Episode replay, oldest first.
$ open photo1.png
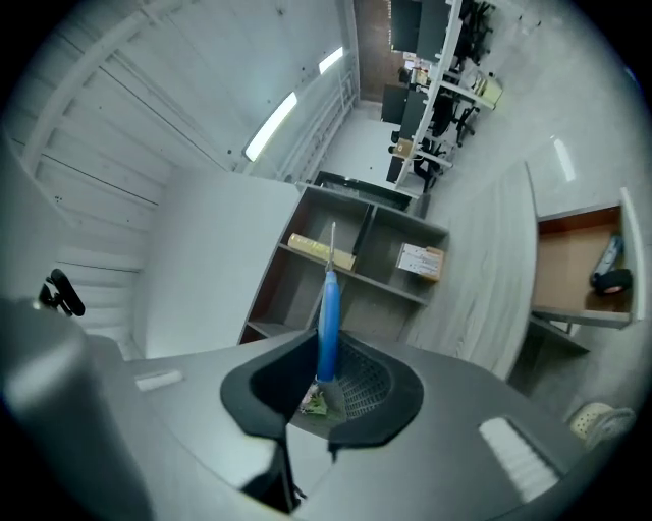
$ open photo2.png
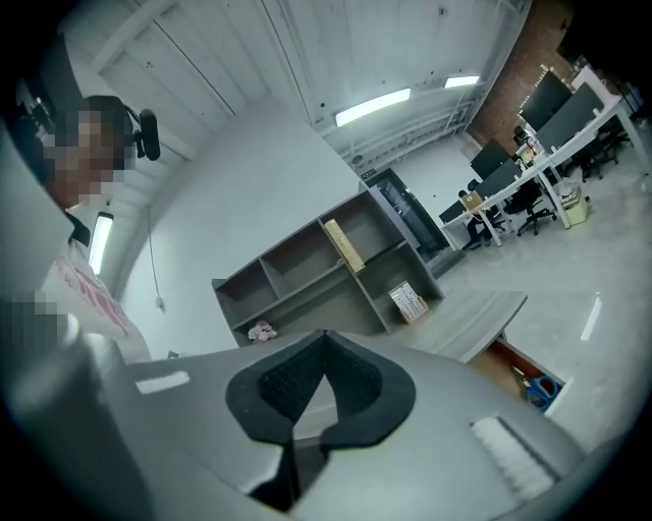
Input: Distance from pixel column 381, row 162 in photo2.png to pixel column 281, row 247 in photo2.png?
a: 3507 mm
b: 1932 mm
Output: a
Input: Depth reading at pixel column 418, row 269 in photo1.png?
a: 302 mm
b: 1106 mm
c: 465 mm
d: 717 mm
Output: c
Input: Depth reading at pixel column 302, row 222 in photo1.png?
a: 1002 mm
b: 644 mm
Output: b
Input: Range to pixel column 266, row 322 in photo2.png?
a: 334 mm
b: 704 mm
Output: b
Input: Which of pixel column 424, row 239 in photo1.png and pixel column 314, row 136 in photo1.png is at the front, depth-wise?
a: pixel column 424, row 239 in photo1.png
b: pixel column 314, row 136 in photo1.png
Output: a
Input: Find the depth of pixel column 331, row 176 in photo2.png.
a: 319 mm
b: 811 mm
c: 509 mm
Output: b
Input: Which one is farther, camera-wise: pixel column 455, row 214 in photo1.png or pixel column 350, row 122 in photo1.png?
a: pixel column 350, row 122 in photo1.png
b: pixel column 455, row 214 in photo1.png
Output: a
